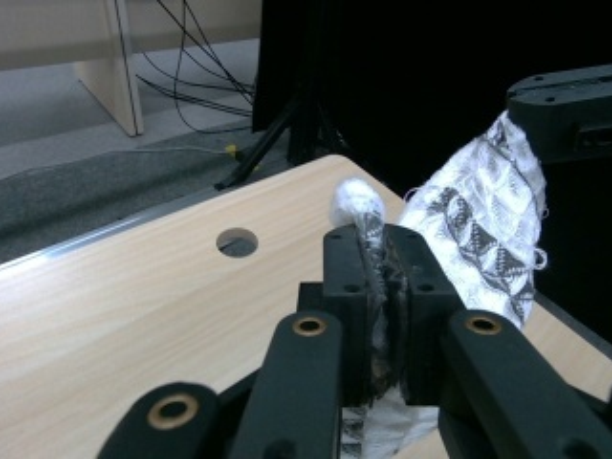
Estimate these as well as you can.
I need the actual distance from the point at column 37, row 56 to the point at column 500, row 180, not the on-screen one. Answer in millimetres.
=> It comes to 1645 mm.
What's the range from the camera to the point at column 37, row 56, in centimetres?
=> About 137.4 cm.
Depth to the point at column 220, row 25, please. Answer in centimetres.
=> I'd say 161.3 cm.
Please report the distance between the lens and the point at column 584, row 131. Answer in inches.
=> Roughly 5.0 in from the viewpoint.
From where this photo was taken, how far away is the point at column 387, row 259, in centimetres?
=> Estimated at 8.9 cm.
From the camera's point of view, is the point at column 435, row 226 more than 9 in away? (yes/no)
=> No
